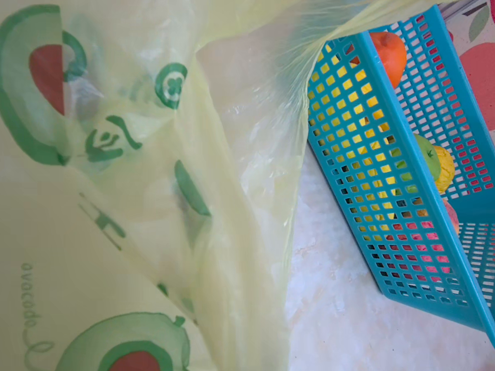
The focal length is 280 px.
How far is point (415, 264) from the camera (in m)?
0.25
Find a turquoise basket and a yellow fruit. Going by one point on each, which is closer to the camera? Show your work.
Turquoise basket: pixel (452, 275), depth ≈ 22.9 cm
Yellow fruit: pixel (447, 162), depth ≈ 35.5 cm
Compare the depths: 22.9 < 35.5
Closer: turquoise basket
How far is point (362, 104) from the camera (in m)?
0.22
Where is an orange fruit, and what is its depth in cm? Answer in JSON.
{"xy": [389, 45], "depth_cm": 29.0}
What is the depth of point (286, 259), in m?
0.24
